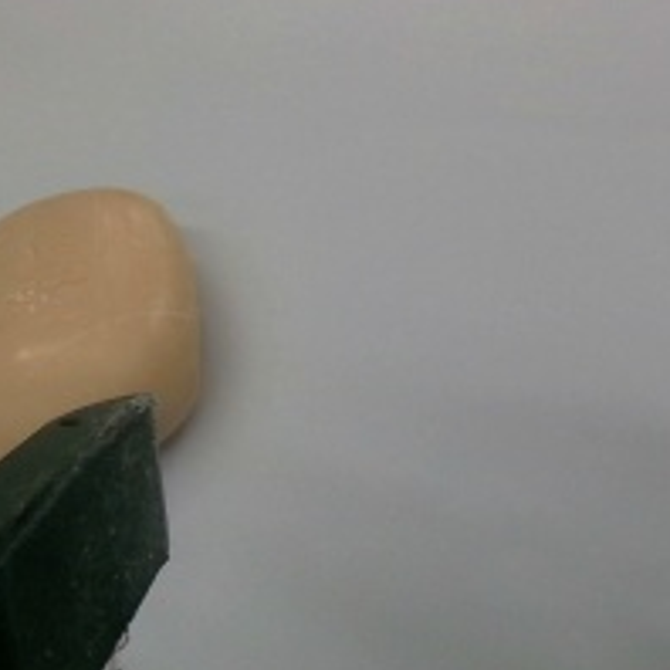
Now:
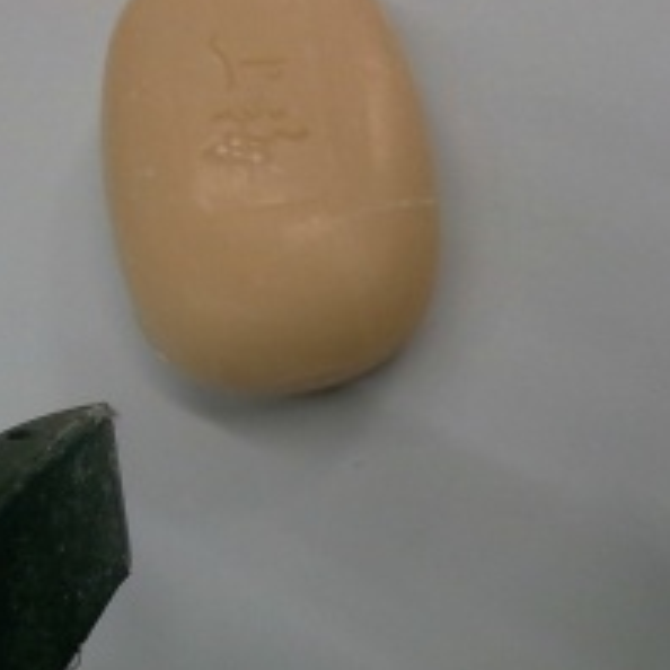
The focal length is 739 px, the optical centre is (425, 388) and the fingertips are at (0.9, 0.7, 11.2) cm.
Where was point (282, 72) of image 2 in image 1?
[75, 249]
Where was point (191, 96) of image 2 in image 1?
[5, 273]
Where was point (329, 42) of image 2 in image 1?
[115, 221]
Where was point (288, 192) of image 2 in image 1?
[65, 314]
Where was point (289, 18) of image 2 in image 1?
[87, 212]
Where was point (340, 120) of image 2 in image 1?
[111, 267]
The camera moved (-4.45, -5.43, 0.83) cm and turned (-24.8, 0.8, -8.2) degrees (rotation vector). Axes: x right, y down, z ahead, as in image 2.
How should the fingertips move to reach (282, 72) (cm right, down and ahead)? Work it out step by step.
Same point in image 1: (75, 249)
Lens distortion: small
With the camera's turn undone = (75, 249) rotated by (24.8, -0.8, 8.2) degrees = (36, -208)
Shift in y = -208 - 72 = -280 px
Pixels from centre = -208 - 388 = -596 px
Depth = (focal length * move down - pixels from centre * move ahead) / shift = (739 * (-5.43) - (-596) * 0.83) / (-280) = (-4012.77 - (-494.68)) / (-280) = -3518.09 / (-280) = 12.6 cm
Right of the camera = (x - centre x) * depth / focal length = (282 - 425) * 12.6 / 739 = -2.4 cm
Down from the camera = (y - centre y) * depth / focal length = (72 - 388) * 12.6 / 739 = -5.4 cm
From the fingertips = (right, down, depth) - fingertips = (-2.4, -5.4, 12.6) - (0.9, 0.7, 11.2) = (-3.3, -6.1, 1.4) cm
Between the fingers? no
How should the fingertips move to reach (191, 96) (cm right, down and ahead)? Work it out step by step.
Same point in image 1: (5, 273)
Lens distortion: small
With the camera's turn undone = (5, 273) rotated by (24.8, -0.8, 8.2) degrees = (-48, -186)
Shift in y = -186 - 96 = -282 px
Pixels from centre = -186 - 388 = -574 px
Depth = (focal length * move down - pixels from centre * move ahead) / shift = (739 * (-5.43) - (-574) * 0.83) / (-282) = (-4012.77 - (-476.42)) / (-282) = -3536.35 / (-282) = 12.5 cm
Right of the camera = (x - centre x) * depth / focal length = (191 - 425) * 12.5 / 739 = -4.0 cm
Down from the camera = (y - centre y) * depth / focal length = (96 - 388) * 12.5 / 739 = -4.9 cm
From the fingertips = (right, down, depth) - fingertips = (-4.0, -4.9, 12.5) - (0.9, 0.7, 11.2) = (-4.9, -5.6, 1.3) cm
Between the fingers? no
